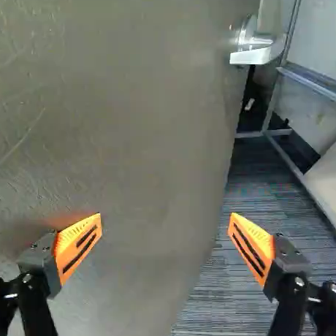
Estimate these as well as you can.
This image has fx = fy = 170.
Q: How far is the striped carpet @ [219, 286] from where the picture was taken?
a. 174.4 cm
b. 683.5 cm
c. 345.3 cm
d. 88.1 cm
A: d
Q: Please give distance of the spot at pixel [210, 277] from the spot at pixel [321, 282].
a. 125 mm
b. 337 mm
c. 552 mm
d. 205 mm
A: c
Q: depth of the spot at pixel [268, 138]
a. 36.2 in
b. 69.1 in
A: b
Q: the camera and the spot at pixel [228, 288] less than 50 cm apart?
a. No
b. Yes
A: a
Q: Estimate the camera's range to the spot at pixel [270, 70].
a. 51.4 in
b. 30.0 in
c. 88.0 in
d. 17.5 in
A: c
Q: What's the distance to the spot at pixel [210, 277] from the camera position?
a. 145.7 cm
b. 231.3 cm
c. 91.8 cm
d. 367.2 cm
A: c
